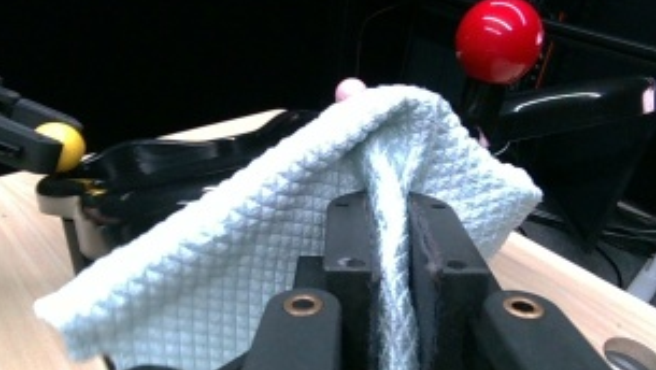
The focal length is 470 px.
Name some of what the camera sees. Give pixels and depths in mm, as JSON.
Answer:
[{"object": "white cloth", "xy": [239, 261], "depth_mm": 106}]

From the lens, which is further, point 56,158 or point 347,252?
point 56,158

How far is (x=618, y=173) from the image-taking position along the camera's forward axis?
1.302 m

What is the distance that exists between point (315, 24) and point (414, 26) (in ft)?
0.946

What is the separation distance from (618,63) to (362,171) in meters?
1.576

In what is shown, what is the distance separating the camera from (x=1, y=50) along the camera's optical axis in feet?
2.849

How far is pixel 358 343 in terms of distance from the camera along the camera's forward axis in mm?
76

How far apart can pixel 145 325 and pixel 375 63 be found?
4.776 feet

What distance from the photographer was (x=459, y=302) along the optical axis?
7.3cm

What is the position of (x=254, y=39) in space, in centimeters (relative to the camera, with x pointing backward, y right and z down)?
(-125.3, -19.3, -38.5)

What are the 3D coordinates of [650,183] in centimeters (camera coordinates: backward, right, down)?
(-182.8, 129.1, -0.4)

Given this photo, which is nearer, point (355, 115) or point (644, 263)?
point (355, 115)

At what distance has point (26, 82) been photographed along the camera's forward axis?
915 millimetres

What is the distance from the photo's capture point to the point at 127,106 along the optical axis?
1.077 m

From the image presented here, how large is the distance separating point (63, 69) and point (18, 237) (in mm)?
659

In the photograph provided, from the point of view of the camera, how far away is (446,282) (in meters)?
0.072

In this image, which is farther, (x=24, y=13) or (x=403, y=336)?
(x=24, y=13)

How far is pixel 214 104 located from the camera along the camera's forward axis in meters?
1.243
